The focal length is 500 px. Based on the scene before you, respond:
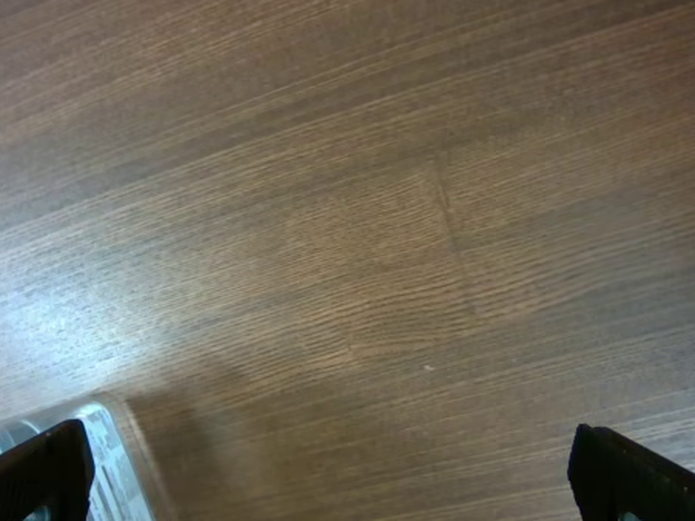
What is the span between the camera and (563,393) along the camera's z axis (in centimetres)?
28.5

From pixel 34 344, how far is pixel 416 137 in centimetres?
27.5

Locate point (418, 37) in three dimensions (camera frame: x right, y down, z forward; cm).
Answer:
(4.3, -13.4, 30.1)

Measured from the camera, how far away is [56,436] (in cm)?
8.2

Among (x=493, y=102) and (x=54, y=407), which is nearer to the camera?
(x=493, y=102)

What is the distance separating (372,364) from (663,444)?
169mm

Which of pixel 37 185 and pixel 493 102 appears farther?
pixel 37 185

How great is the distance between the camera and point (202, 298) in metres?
0.308

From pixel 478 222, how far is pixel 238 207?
0.476ft

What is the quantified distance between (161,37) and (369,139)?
5.90 inches

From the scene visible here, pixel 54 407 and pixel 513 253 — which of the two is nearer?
pixel 513 253

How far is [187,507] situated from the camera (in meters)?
0.305

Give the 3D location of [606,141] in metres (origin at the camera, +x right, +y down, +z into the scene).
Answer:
(0.149, -0.069, 0.288)

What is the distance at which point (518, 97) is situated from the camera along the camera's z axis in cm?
29.4

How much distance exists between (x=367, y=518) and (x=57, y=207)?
27.5 cm

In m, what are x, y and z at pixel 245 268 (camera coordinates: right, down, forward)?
(-0.062, 0.005, 0.306)

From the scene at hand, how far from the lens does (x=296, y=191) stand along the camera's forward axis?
1.001ft

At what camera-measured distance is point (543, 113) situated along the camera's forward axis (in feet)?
0.958

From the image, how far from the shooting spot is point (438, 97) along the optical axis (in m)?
0.299

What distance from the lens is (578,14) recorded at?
11.49 inches

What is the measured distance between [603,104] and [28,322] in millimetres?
379
